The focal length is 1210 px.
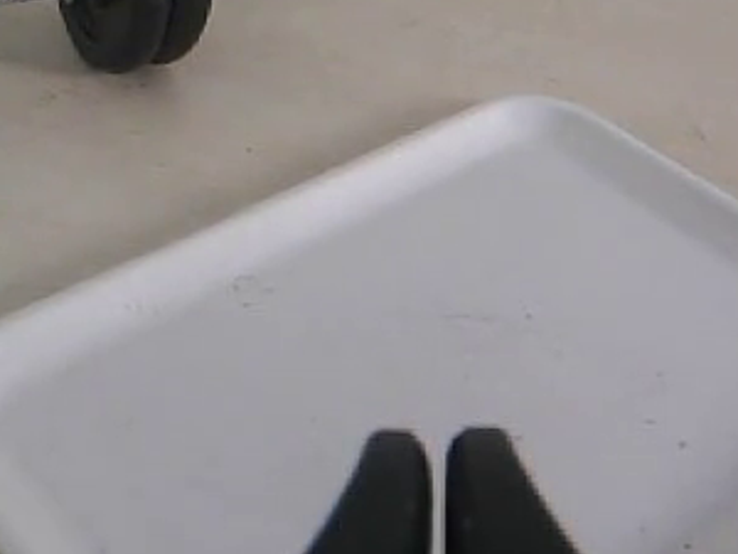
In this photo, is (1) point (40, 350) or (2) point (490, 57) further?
(2) point (490, 57)

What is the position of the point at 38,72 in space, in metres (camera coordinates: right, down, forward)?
(-0.129, -0.081, 0.484)

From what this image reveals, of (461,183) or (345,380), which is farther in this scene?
(461,183)

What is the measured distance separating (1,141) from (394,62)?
0.519ft

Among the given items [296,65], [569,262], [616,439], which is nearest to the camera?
[616,439]

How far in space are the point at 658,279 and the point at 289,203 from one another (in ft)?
0.421

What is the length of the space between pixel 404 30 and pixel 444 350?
0.652 ft

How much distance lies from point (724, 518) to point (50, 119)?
0.918 feet

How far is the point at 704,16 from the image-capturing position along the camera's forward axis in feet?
1.799

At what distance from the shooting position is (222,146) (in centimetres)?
45.1

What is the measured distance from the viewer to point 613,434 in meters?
0.352

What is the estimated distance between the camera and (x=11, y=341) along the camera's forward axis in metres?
0.363

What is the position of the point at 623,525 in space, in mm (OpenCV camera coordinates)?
(69, 67, 329)

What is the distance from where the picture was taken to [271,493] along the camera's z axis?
332mm

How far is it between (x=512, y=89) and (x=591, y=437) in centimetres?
18.8

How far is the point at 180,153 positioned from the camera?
44.7 centimetres

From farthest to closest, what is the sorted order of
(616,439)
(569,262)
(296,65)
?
(296,65) → (569,262) → (616,439)

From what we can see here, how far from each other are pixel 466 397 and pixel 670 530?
0.228 feet

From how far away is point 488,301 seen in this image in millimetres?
393

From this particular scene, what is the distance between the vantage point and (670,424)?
35.6cm

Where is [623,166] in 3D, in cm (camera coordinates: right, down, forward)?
(9.5, -4.1, 44.6)

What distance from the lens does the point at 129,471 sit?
335 millimetres

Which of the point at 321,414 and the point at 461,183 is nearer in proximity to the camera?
the point at 321,414
